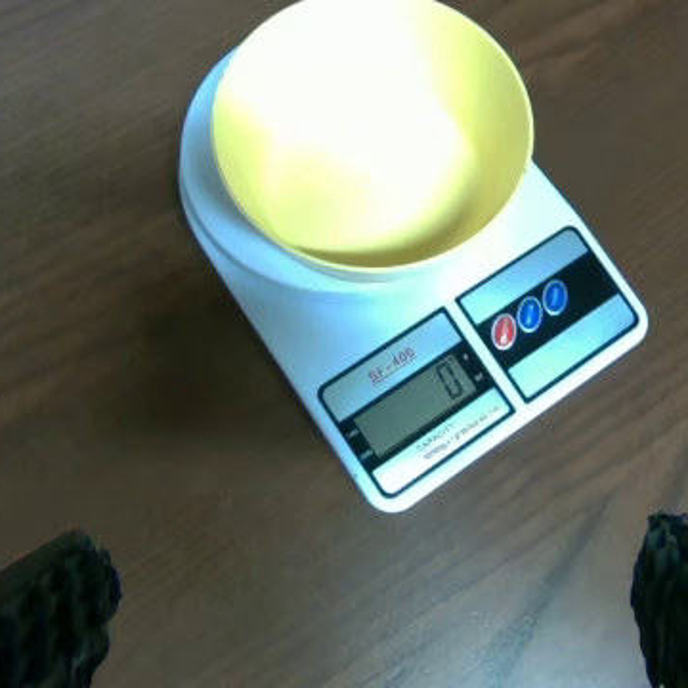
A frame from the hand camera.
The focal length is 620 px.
Looking through the wrist camera, the vertical separation between the gripper's forward line and the bowl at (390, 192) is 1.3 cm up.
The lateral shift required before the jaws line up with the display is 2.2 cm right.
In the pointing direction, the distance still to close between the jaws and the display is 16.1 cm.
The lateral offset of the bowl from the gripper fingertips is 0.7 cm right.
